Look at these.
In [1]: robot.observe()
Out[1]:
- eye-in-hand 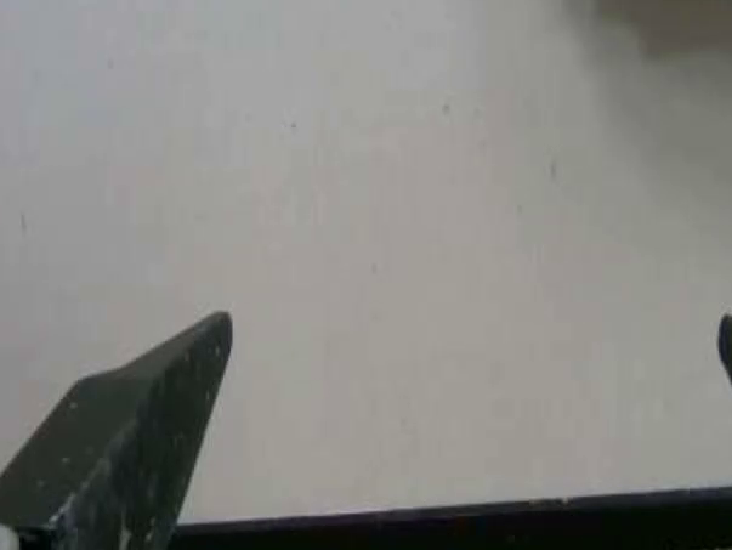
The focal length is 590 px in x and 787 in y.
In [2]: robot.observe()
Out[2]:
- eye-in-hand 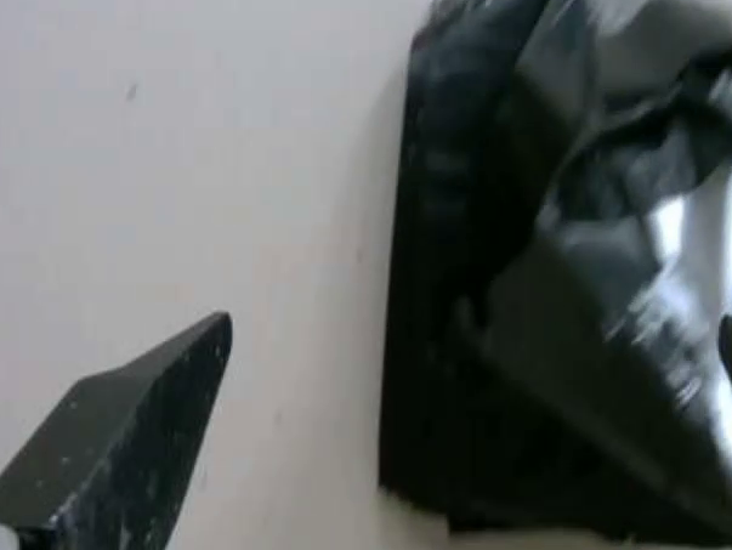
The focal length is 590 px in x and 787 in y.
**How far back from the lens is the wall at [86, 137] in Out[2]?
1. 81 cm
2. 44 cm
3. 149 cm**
2

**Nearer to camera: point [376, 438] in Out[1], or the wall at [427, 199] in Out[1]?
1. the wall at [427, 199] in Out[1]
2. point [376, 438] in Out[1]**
1

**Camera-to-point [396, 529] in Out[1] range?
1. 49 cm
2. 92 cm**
1

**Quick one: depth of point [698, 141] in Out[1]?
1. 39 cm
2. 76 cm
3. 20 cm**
1

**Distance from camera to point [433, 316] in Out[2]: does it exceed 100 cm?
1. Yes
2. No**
2

